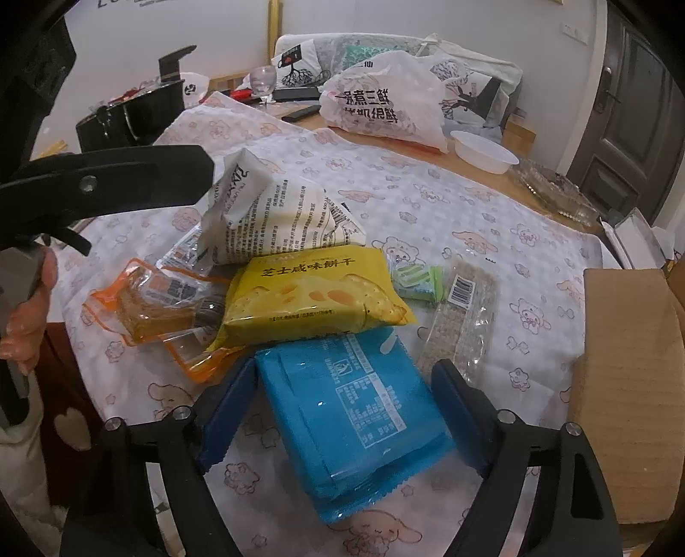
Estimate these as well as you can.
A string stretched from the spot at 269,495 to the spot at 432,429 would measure 0.09 m.
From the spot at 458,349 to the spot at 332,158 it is 0.30 m.
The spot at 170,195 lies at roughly 0.06 m from the camera.
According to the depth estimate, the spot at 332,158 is 0.34 m from the camera.
